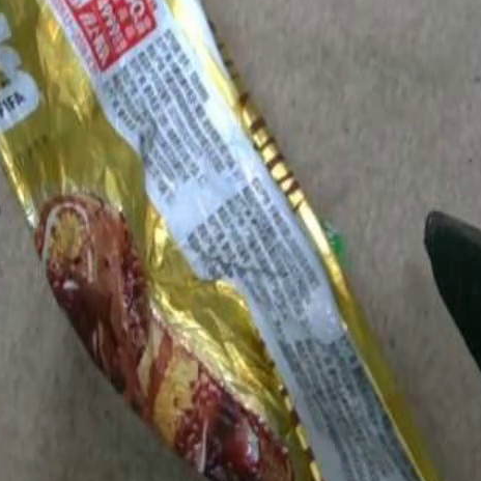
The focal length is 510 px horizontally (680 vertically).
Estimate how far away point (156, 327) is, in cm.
13.7
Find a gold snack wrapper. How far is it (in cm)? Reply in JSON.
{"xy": [195, 276], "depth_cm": 14.1}
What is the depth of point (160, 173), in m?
0.15
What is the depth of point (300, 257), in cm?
14.4
